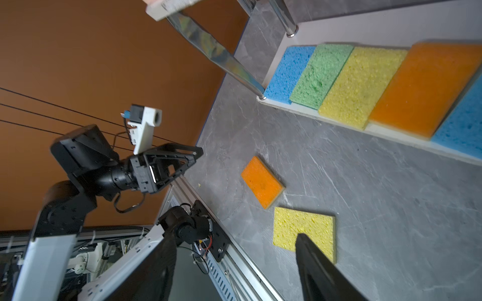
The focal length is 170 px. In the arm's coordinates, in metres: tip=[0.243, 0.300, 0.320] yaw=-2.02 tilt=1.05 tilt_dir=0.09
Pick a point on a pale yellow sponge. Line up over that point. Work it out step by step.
Pale yellow sponge: at (372, 65)
Spot straight below the gripper: (346, 223)
Offset right in the image: about 0.098 m
Offset up in the image: about 0.225 m
Image right, in the arm's axes = (cos(yaw), sin(yaw)) = (cos(-2.02), sin(-2.02)) = (-0.434, -0.901)
Image up, in the arm's axes = (-sin(yaw), cos(yaw)) = (0.901, -0.434)
Move = offset right * image right + offset up * image up = 0.098 * (-0.434, -0.901) + 0.225 * (0.901, -0.434) = (0.160, -0.186) m
New position = tip + move = (0.243, 0.300) + (0.160, -0.186) = (0.403, 0.114) m
Distance to move = sqrt(0.160^2 + (-0.186)^2) = 0.245 m
Already lined up (within 0.02 m)? 0.245 >= 0.02, so no
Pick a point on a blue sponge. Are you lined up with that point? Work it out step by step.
Blue sponge: at (297, 55)
Spot straight below the gripper: (346, 223)
Offset right in the image: about -0.012 m
Offset up in the image: about 0.324 m
Image right, in the arm's axes = (cos(yaw), sin(yaw)) = (cos(-2.02), sin(-2.02)) = (-0.434, -0.901)
Image up, in the arm's axes = (-sin(yaw), cos(yaw)) = (0.901, -0.434)
Move = offset right * image right + offset up * image up = -0.012 * (-0.434, -0.901) + 0.324 * (0.901, -0.434) = (0.297, -0.130) m
New position = tip + move = (0.243, 0.300) + (0.297, -0.130) = (0.540, 0.170) m
Distance to move = sqrt(0.297^2 + (-0.130)^2) = 0.324 m
Lined up (within 0.02 m)? 0.324 >= 0.02, so no
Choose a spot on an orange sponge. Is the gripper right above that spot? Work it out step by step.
Orange sponge: at (265, 185)
Spot straight below the gripper: (346, 223)
Offset right in the image: about -0.155 m
Offset up in the image: about 0.080 m
Image right, in the arm's axes = (cos(yaw), sin(yaw)) = (cos(-2.02), sin(-2.02)) = (-0.434, -0.901)
Image up, in the arm's axes = (-sin(yaw), cos(yaw)) = (0.901, -0.434)
Move = offset right * image right + offset up * image up = -0.155 * (-0.434, -0.901) + 0.080 * (0.901, -0.434) = (0.139, 0.105) m
New position = tip + move = (0.243, 0.300) + (0.139, 0.105) = (0.382, 0.405) m
Distance to move = sqrt(0.139^2 + 0.105^2) = 0.174 m
Lined up (within 0.02 m)? 0.174 >= 0.02, so no
